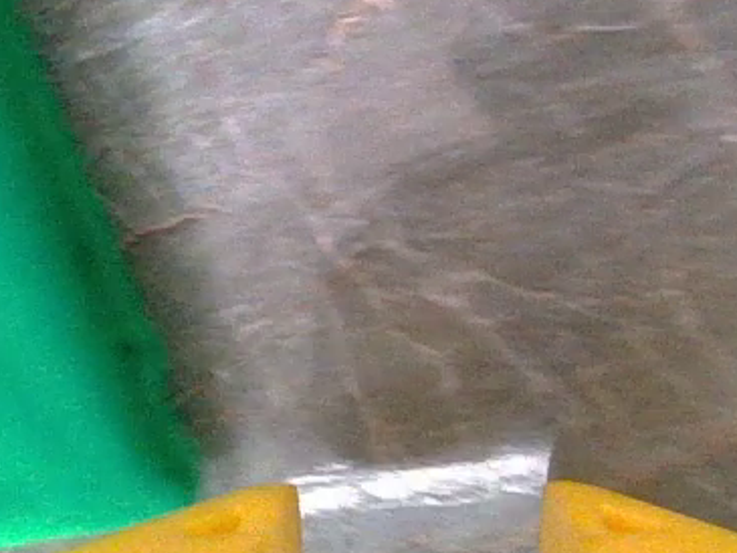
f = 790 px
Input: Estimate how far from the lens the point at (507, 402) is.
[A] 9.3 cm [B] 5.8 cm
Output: [A]
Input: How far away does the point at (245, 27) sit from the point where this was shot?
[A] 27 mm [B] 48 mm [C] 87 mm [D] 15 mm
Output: [C]
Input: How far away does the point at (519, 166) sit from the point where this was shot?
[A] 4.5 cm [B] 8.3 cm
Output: [B]
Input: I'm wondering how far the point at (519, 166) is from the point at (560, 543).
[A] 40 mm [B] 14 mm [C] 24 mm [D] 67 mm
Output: [A]
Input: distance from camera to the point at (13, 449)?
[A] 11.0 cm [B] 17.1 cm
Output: [A]
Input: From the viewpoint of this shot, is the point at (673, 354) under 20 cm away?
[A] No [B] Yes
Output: [B]
